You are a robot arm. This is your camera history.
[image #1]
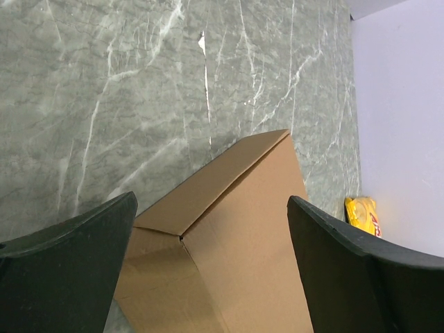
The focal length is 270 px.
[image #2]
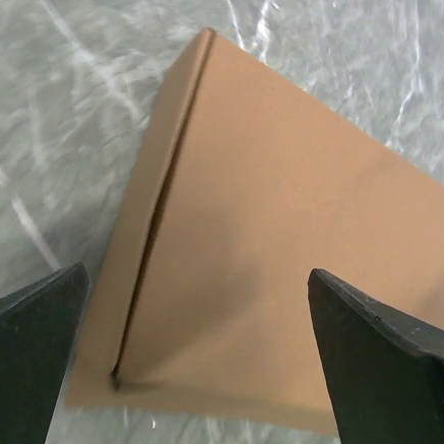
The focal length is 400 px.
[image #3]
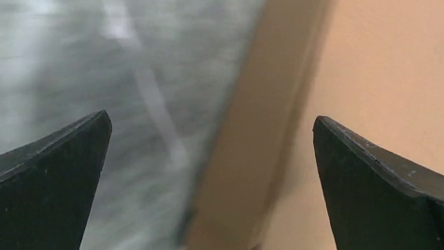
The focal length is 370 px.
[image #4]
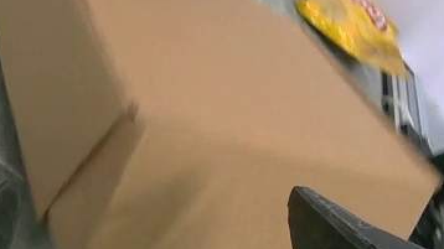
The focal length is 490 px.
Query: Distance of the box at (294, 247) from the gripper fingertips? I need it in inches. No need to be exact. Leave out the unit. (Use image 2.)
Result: 4
